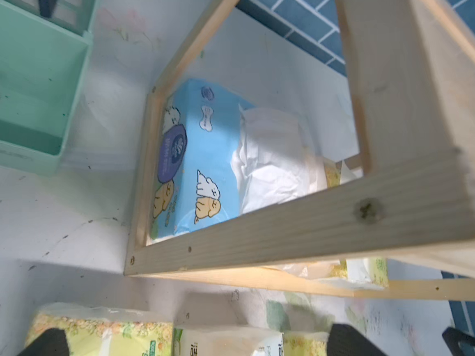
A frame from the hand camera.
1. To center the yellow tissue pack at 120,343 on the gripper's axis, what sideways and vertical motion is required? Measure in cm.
left by 5.2; down by 9.2
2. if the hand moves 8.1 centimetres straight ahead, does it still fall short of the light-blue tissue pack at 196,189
Yes
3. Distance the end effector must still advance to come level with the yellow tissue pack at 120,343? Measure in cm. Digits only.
5.6
